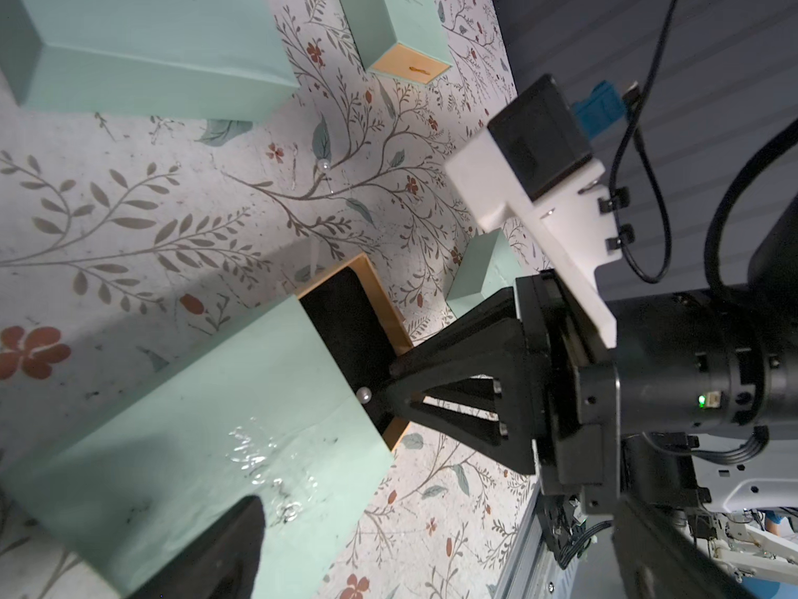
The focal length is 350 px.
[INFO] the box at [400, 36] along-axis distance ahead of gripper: 254 millimeters.
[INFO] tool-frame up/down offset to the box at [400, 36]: 139 millimeters up.
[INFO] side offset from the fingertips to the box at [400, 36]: 26 millimeters left.
